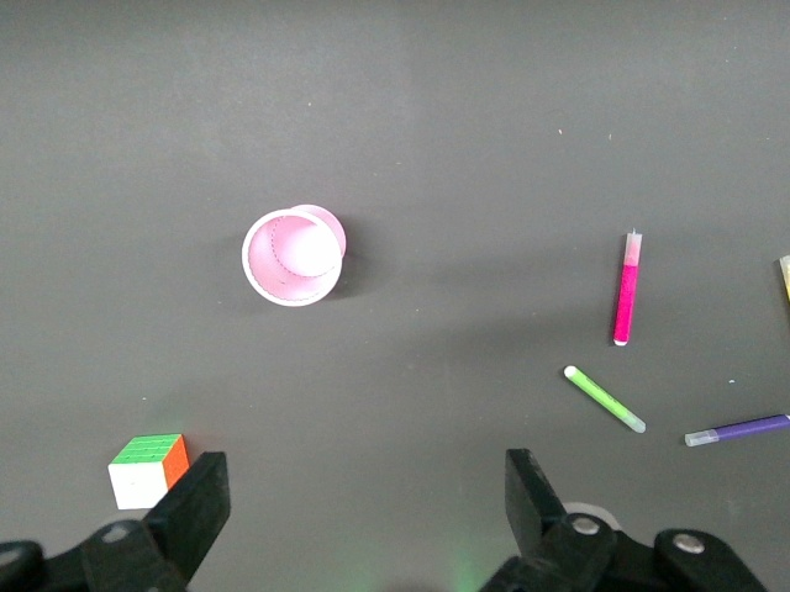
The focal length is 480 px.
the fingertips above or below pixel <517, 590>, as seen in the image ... Above
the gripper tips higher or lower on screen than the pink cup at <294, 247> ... Lower
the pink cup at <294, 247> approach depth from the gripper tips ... 0.371 m
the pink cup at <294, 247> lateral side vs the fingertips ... Left
